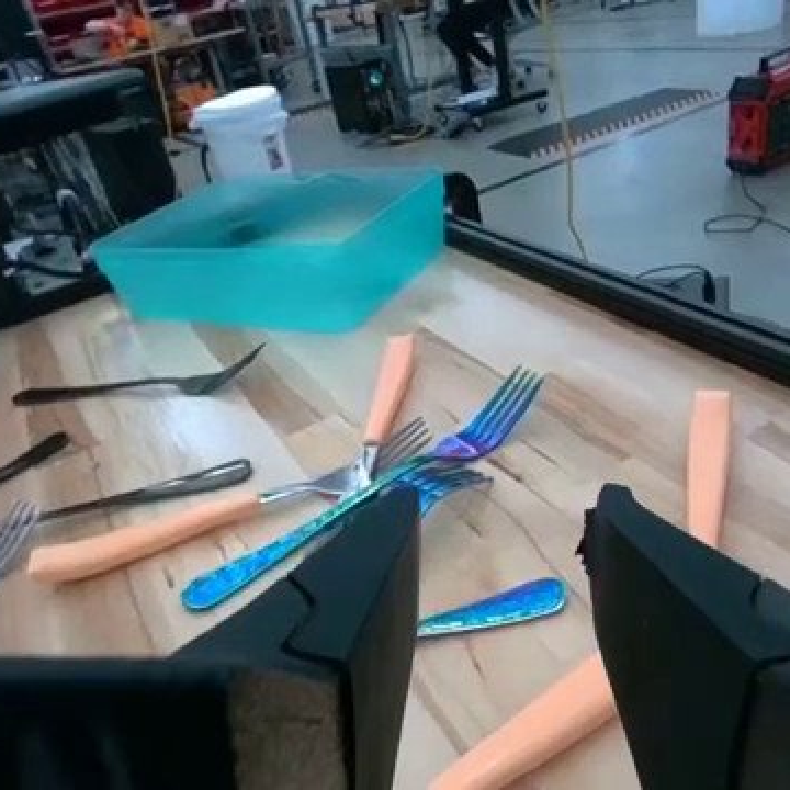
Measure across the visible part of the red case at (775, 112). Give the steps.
True size ≈ 53.1 cm
Edges: (773, 168), (778, 50)
Size in the image = √((778 − 773)² + (168 − 50)²) = 118 px
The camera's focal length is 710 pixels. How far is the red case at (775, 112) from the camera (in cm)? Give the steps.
Distance = focal length × true size ÷ size in the image = 710 × 53.1 ÷ 118 = 319.5 cm
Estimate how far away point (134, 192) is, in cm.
249.8
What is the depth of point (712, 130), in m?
4.074
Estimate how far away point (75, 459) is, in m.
0.435
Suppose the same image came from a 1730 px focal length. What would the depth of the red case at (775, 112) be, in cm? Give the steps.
Distance = focal length × true size ÷ size in the image = 1730 × 53.1 ÷ 118 = 778.5 cm
